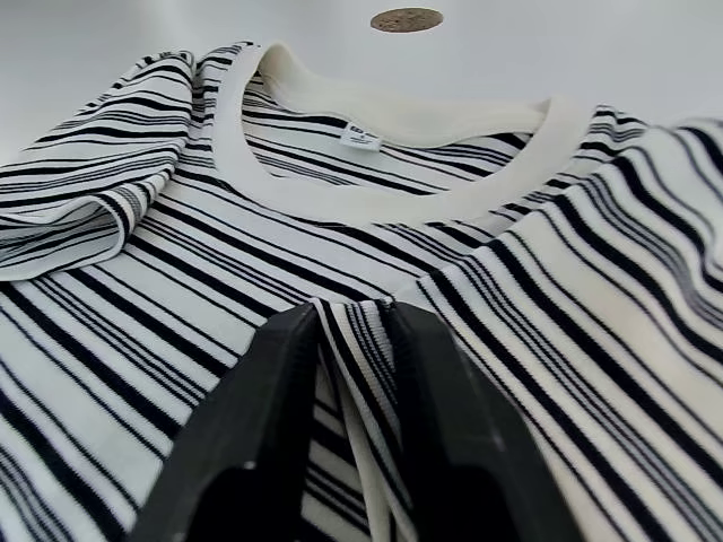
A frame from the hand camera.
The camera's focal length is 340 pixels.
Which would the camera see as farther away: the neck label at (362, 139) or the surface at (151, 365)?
neck label at (362, 139)
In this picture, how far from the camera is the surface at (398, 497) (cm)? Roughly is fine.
8
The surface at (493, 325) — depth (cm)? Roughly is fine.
10
